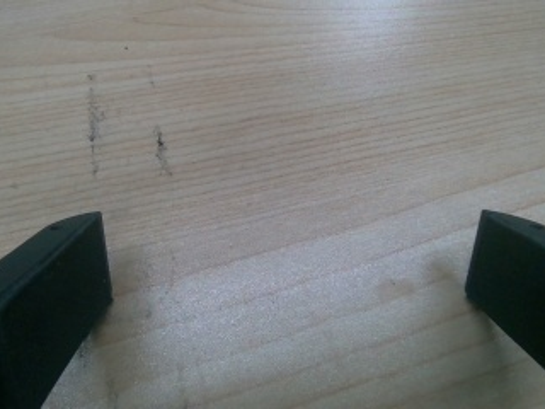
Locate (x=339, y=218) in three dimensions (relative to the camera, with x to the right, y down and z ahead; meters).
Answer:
(0.020, 0.004, 0.110)

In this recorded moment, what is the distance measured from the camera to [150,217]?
0.354 feet

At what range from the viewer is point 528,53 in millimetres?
141

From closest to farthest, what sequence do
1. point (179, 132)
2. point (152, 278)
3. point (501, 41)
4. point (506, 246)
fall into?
1. point (506, 246)
2. point (152, 278)
3. point (179, 132)
4. point (501, 41)

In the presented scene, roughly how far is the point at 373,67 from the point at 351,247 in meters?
0.07

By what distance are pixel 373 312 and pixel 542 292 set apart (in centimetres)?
3.8

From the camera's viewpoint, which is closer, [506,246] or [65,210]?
[506,246]

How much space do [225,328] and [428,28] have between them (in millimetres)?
133

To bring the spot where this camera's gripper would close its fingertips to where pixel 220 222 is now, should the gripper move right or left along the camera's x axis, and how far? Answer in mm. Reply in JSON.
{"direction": "left", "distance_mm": 18}

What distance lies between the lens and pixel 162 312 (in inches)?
3.80

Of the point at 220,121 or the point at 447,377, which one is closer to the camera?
the point at 447,377

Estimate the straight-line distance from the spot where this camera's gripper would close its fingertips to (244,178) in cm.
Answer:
1.9

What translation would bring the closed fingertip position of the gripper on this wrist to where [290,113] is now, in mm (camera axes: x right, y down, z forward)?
(4, -38, 11)

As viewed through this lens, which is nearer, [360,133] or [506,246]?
[506,246]

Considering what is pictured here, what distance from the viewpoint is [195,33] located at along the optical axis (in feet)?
0.46

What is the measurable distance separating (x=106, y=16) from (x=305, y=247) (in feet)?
0.39

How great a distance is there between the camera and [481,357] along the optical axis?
96 mm

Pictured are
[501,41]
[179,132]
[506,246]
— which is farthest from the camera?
[501,41]

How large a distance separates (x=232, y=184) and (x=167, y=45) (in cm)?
6.4

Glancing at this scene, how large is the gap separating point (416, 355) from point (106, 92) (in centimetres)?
12.6

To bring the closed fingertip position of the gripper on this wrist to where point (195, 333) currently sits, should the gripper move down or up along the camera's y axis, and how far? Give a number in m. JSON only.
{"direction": "down", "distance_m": 0.026}

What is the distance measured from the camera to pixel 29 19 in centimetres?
13.9

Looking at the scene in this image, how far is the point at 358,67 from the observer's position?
0.443 ft

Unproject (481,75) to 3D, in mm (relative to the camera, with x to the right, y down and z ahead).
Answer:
(74, -46, 136)

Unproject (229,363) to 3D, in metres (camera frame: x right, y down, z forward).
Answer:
(-0.011, 0.040, 0.092)

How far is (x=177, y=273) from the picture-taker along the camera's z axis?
101 millimetres

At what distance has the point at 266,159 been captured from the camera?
0.386 ft
